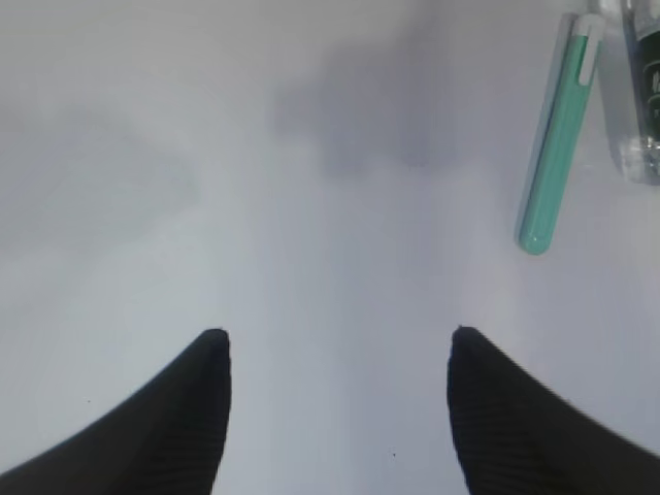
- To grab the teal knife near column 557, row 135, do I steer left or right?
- Right
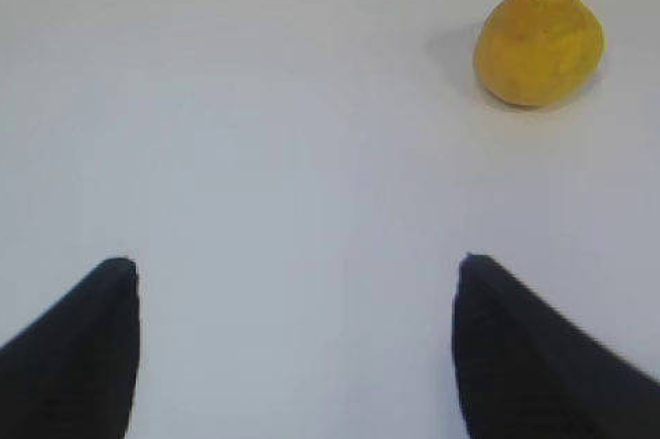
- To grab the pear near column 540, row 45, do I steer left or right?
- Right
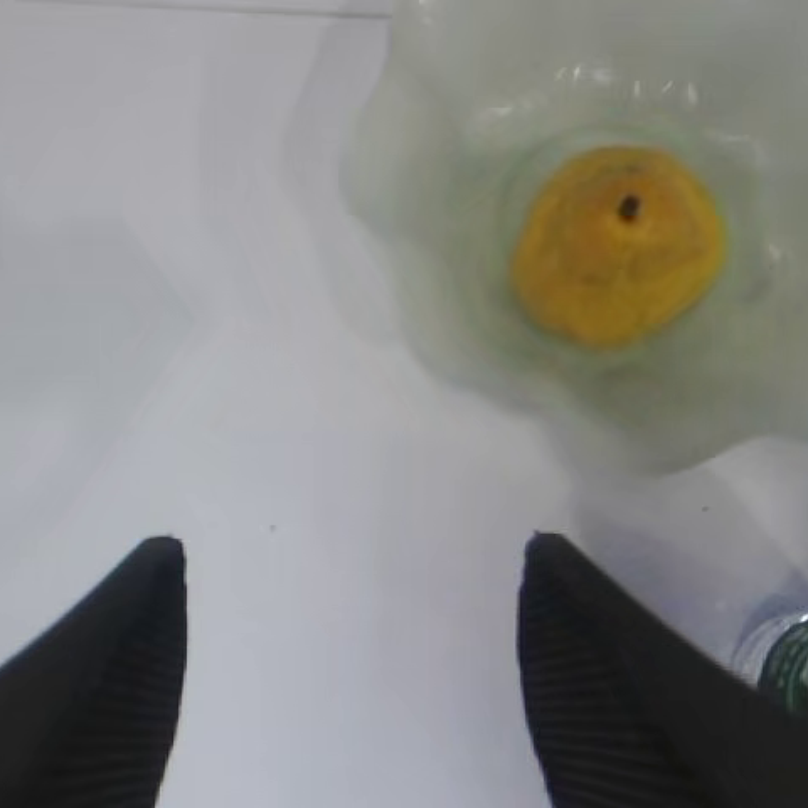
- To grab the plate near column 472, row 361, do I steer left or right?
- Right
